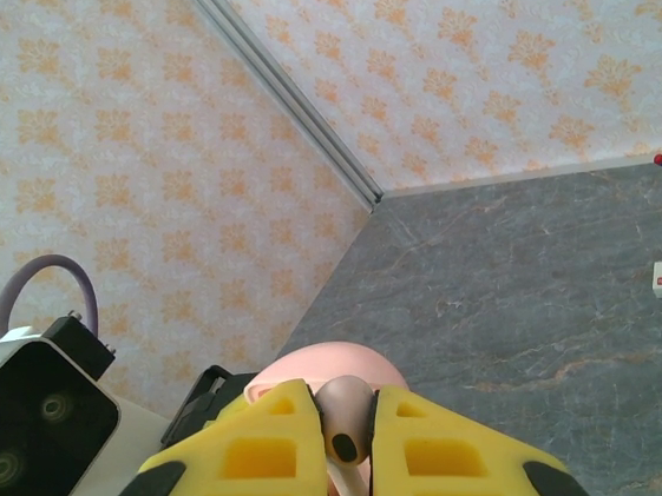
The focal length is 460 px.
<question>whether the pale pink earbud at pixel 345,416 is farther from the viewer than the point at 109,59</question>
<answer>No</answer>
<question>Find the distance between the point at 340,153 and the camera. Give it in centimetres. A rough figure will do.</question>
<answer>Looks like 89 cm.</answer>
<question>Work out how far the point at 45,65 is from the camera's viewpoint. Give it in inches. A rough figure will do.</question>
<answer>25 in from the camera.</answer>
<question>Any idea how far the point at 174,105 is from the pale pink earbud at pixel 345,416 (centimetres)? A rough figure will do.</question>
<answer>Roughly 74 cm.</answer>
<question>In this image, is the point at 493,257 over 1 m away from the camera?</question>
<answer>No</answer>
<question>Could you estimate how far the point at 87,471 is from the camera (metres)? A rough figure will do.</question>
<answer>It's about 0.14 m away.</answer>
